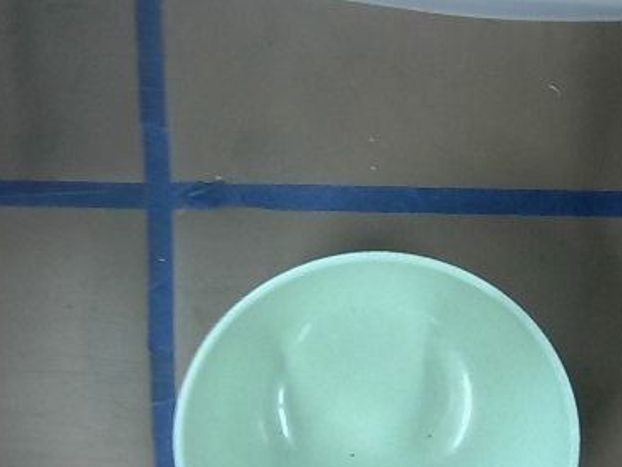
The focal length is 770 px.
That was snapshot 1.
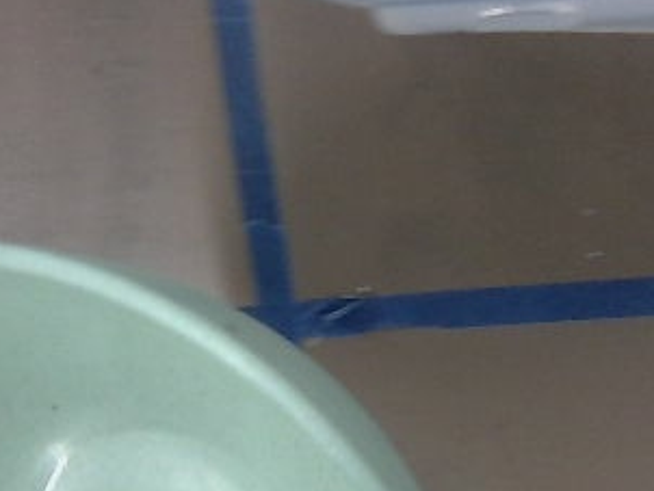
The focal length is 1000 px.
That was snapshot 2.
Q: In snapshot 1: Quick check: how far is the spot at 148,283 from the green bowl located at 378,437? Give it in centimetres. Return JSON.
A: {"result_cm": 11.0}
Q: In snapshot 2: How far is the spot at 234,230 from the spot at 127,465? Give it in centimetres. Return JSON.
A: {"result_cm": 8.6}
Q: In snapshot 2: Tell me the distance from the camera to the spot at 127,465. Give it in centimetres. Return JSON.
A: {"result_cm": 18.9}
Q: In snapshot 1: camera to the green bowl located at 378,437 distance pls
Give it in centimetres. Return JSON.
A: {"result_cm": 30.4}
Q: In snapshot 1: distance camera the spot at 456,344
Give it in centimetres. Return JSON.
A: {"result_cm": 28.8}
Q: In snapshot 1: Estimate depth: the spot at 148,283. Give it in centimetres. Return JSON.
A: {"result_cm": 30.9}
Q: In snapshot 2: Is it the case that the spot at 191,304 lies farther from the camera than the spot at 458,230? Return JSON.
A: {"result": false}
